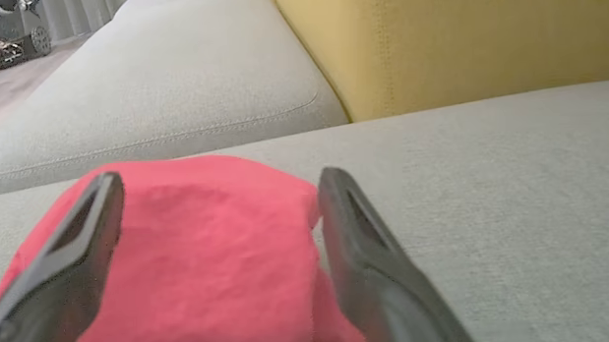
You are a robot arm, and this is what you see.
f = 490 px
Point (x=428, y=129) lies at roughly 43.3 cm from the camera.
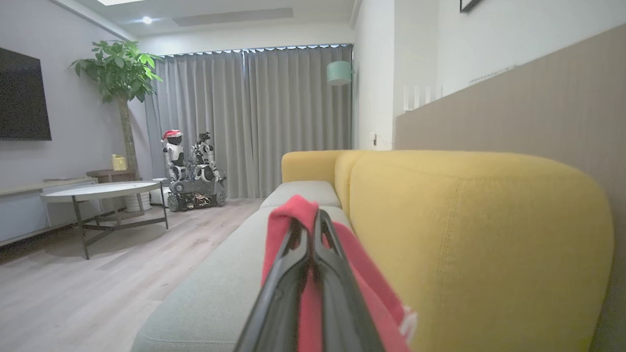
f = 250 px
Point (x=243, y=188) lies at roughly 371.5 cm from the camera.
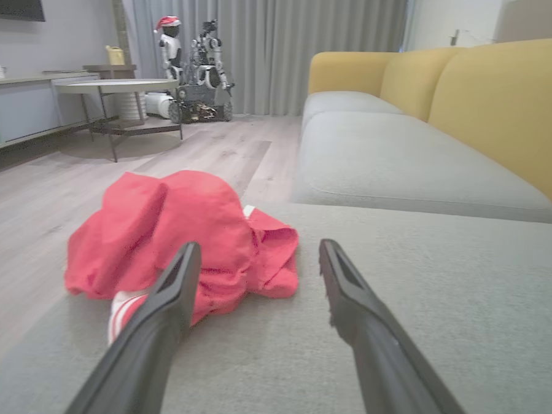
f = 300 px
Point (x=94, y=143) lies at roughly 230.1 cm from the camera.
